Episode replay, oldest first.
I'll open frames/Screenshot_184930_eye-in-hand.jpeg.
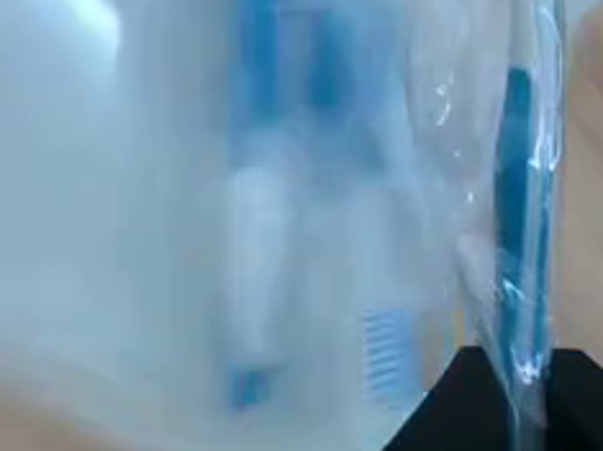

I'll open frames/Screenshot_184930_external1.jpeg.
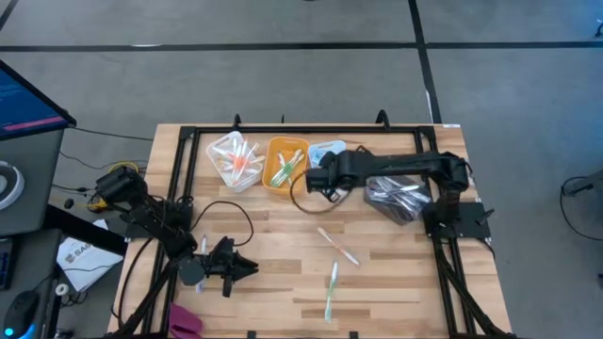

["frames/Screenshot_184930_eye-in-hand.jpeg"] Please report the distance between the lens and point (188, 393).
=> Point (188, 393) sits about 25.6 cm away.
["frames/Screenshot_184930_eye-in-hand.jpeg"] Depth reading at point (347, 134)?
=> It's about 23.0 cm away.
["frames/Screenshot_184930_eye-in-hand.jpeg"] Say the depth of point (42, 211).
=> Roughly 24.1 cm.
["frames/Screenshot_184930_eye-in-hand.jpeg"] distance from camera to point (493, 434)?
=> Close to 7.7 cm.
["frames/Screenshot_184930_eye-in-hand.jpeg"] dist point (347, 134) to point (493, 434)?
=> About 15.9 cm, straight-line.
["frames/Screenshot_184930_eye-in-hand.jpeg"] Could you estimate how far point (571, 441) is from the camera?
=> Close to 7.9 cm.
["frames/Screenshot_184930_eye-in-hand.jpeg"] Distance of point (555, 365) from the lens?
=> Roughly 9.5 cm from the viewpoint.
